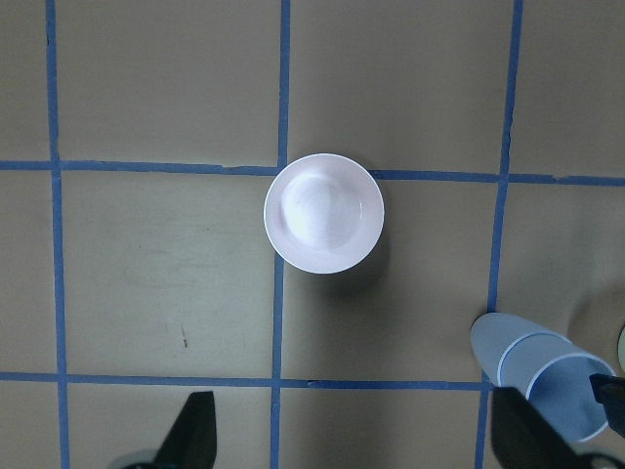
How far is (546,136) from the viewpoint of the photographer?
48.9 cm

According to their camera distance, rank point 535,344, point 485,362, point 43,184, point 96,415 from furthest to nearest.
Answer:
1. point 96,415
2. point 43,184
3. point 485,362
4. point 535,344

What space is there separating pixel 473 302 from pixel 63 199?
18.26 inches

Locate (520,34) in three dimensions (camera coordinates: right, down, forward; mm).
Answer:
(206, -206, 471)

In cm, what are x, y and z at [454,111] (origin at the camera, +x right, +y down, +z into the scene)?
(14.1, -12.9, 48.3)

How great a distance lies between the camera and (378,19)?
465 millimetres

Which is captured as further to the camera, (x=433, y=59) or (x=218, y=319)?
(x=218, y=319)

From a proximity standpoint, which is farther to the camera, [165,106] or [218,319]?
[218,319]

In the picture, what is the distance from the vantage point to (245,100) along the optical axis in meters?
0.48

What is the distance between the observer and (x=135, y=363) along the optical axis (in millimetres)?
521

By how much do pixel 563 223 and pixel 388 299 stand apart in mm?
212

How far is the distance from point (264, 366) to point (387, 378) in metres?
0.14

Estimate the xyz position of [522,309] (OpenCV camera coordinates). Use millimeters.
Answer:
(231, 87, 522)

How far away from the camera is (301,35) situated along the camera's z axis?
1.530ft

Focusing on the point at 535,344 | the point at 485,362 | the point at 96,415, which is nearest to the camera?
the point at 535,344

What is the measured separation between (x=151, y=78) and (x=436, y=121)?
299 millimetres

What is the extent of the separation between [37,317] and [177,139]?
0.841ft

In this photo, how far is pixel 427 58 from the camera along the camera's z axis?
0.47 meters

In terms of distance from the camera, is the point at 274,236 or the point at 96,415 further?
the point at 96,415

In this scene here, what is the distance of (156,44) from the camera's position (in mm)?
465

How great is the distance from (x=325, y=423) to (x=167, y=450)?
465mm

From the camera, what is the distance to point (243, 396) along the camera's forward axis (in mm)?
530

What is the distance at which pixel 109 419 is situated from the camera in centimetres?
53.0
